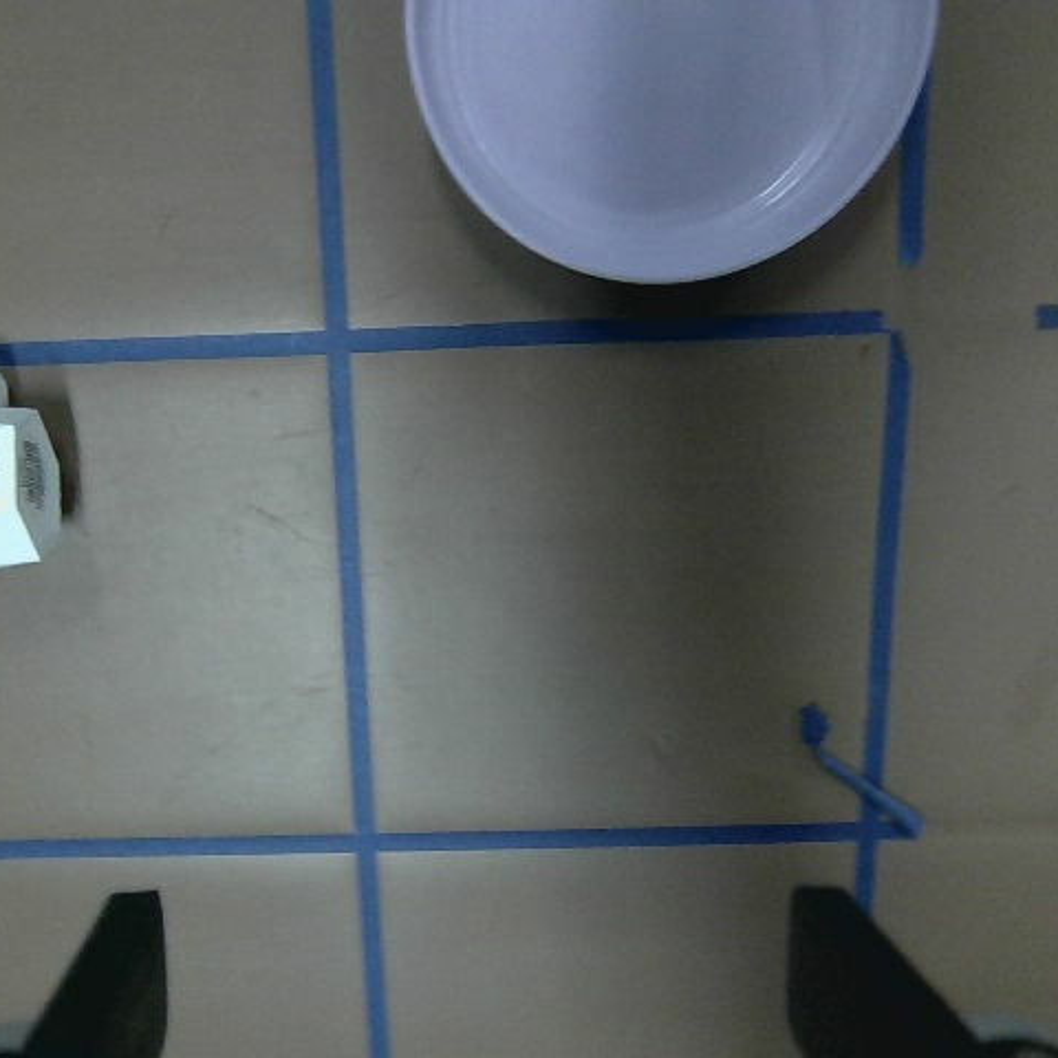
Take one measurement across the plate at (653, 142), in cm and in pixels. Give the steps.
Real size ~ 17.7 cm
Opposite edges: (435, 141), (893, 141)
Size in pixels = 893 - 435 = 458 px
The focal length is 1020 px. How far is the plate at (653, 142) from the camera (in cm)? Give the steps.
Depth = focal length * real size / size in pixels = 1020 * 17.7 / 458 = 39.4 cm
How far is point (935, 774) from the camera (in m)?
0.481
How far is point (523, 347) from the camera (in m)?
0.439
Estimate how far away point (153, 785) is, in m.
0.492
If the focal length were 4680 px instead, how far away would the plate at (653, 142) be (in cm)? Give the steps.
Depth = focal length * real size / size in pixels = 4680 * 17.7 / 458 = 180.9 cm
